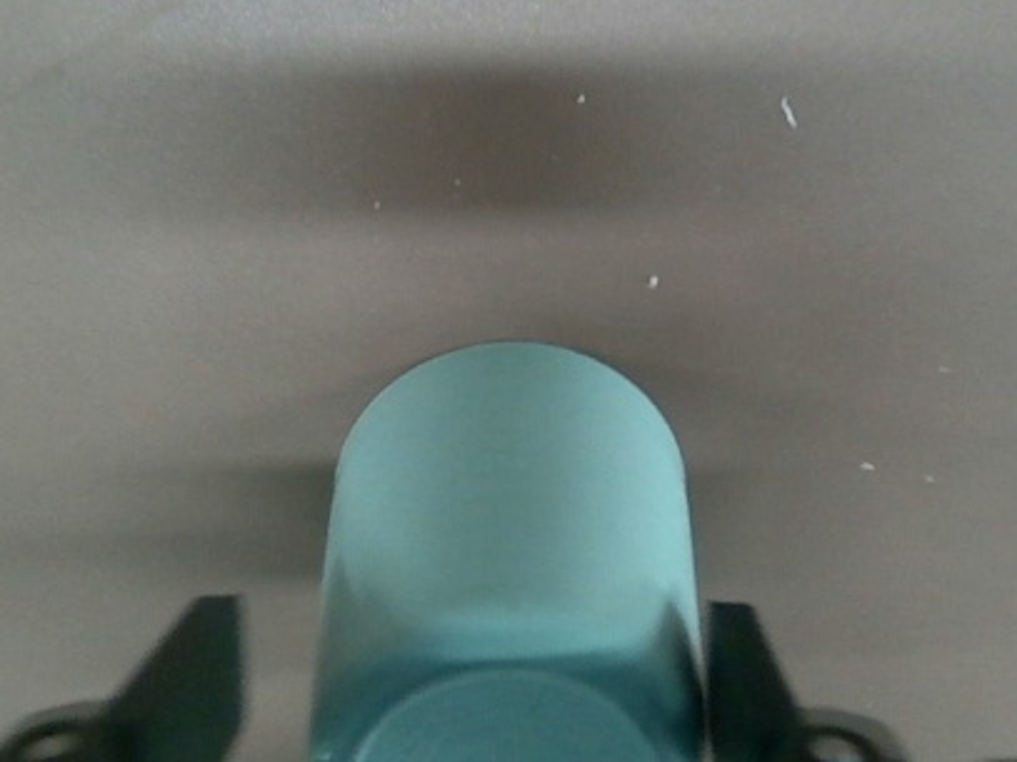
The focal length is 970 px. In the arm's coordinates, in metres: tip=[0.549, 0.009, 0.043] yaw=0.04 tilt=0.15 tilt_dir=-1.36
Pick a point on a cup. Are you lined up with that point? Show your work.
Cup: at (503, 510)
Going straight down, the gripper lands at: (482, 640)
Error right in the image ≈ 0.004 m
Error up in the image ≈ 0.029 m
Image right, in the arm's axes = (cos(yaw), sin(yaw)) = (cos(0.04), sin(0.04)) = (0.999, 0.040)
Image up, in the arm's axes = (-sin(yaw), cos(yaw)) = (-0.040, 0.999)
Move = error right × image right + error up × image up = 0.004 × (0.999, 0.040) + 0.029 × (-0.040, 0.999) = (0.003, 0.029) m
New position = tip + move = (0.549, 0.009) + (0.003, 0.029) = (0.552, 0.038) m
Distance to move = √(0.003² + 0.029²) = 0.029 m
Lined up (within 0.02 m)? 0.029 ≥ 0.02, so no
